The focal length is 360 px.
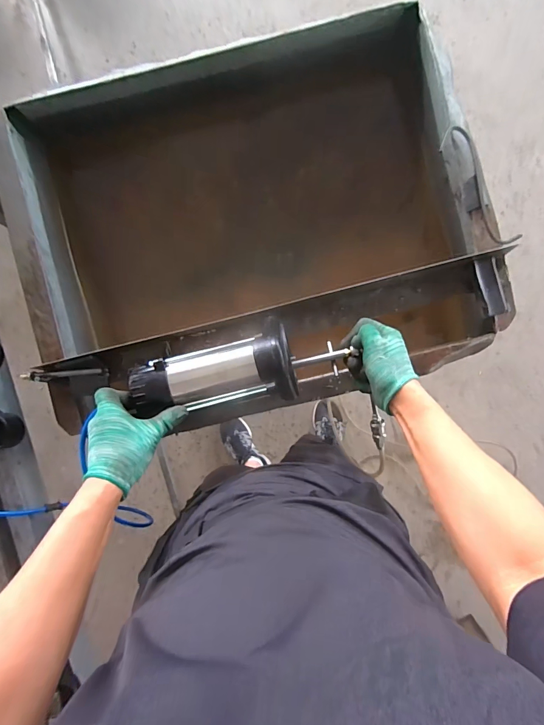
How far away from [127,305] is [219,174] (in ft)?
1.03

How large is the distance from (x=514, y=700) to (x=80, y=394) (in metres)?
0.64

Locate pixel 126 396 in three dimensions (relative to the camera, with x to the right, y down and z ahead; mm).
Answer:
(-201, 51, 516)

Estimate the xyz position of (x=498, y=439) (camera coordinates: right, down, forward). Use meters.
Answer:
(0.900, 0.310, 1.358)

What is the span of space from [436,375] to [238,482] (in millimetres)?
1088

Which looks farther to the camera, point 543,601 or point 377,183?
point 377,183

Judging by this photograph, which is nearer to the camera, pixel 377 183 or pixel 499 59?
pixel 377 183

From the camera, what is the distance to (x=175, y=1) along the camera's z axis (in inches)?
59.66

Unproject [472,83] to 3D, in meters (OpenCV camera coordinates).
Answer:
(0.765, -1.047, 1.406)

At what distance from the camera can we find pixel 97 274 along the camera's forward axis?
764 millimetres

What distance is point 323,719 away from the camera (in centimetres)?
16.0

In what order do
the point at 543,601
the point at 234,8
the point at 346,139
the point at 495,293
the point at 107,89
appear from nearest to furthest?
the point at 543,601
the point at 495,293
the point at 107,89
the point at 346,139
the point at 234,8

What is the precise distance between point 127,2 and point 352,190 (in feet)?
4.81

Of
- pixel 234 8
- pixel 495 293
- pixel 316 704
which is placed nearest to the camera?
pixel 316 704

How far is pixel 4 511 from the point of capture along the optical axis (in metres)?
0.62

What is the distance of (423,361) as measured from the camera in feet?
1.88

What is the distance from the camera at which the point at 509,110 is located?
4.572 feet

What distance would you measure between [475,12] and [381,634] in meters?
2.06

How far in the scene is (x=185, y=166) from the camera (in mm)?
735

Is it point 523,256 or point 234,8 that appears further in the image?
point 234,8

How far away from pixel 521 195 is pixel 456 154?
1034mm

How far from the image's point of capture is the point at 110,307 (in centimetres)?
75.9

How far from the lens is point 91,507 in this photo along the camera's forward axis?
0.40 m
